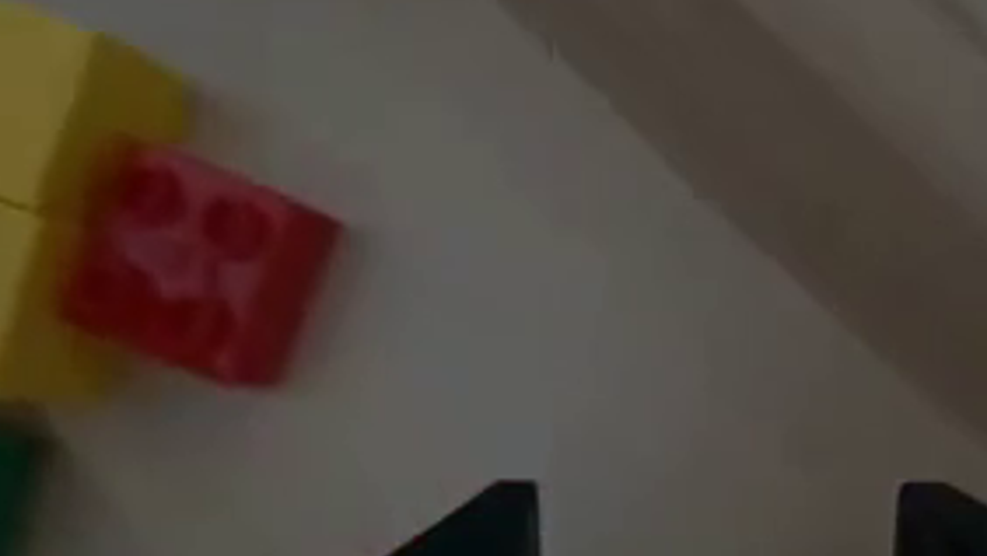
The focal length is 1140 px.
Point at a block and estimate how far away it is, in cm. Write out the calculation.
Pixel: (208, 250)
Edges: (91, 224), (305, 310)
Span in pixels = √((305 - 91)² + (310 - 224)²) = 231 px
Actual span ≈ 3.6 cm
Depth = focal length · actual span / span in pixels = 1140 · 3.6 / 231 = 17.8 cm
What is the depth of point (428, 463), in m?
0.193
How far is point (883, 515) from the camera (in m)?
0.182
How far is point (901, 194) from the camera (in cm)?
18.5
